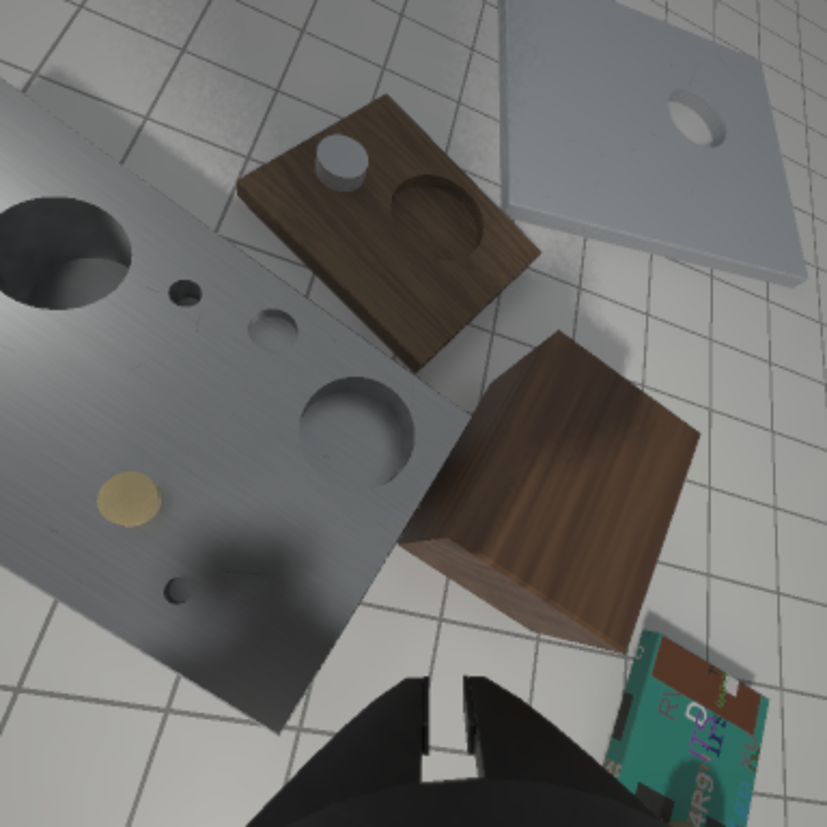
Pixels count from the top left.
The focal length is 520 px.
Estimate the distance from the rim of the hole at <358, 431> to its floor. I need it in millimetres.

14

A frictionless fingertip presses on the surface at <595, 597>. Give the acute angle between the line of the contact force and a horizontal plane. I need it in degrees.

90

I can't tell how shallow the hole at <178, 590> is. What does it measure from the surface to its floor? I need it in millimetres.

9

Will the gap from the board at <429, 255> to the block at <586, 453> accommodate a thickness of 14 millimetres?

Yes

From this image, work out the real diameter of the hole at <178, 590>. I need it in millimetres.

7

